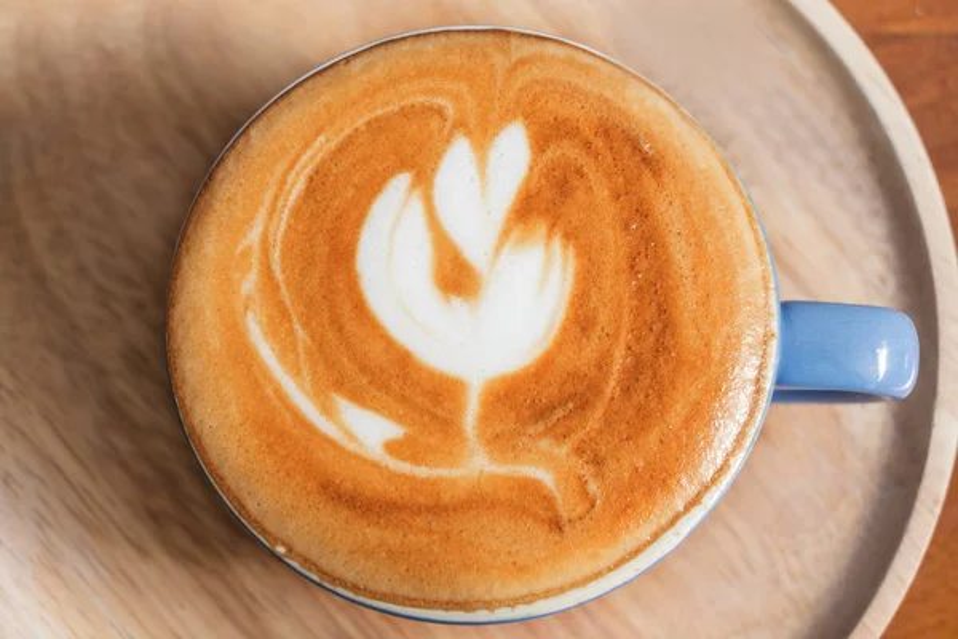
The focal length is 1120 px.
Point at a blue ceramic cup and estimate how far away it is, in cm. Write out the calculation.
Location: (803, 373)
Endpoints: (339, 593), (904, 315)
Size in the image = √((904 - 339)² + (593 - 315)²) = 630 px
True size ≈ 9.8 cm
Distance = focal length · true size / size in the image = 1120 · 9.8 / 630 = 17.4 cm
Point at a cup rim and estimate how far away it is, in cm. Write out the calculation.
Location: (591, 585)
Endpoints: (352, 48), (591, 599)
Size in the image = √((591 - 352)² + (599 - 48)²) = 601 px
True size ≈ 9.1 cm
Distance = focal length · true size / size in the image = 1120 · 9.1 / 601 = 17.0 cm
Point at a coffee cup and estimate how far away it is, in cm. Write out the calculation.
Location: (487, 328)
Endpoints: (174, 309), (915, 353)
Size in the image = √((915 - 174)² + (353 - 309)²) = 742 px
True size ≈ 11.7 cm
Distance = focal length · true size / size in the image = 1120 · 11.7 / 742 = 17.7 cm
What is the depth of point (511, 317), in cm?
17.7
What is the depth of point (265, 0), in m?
0.213
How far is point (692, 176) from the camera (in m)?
0.180
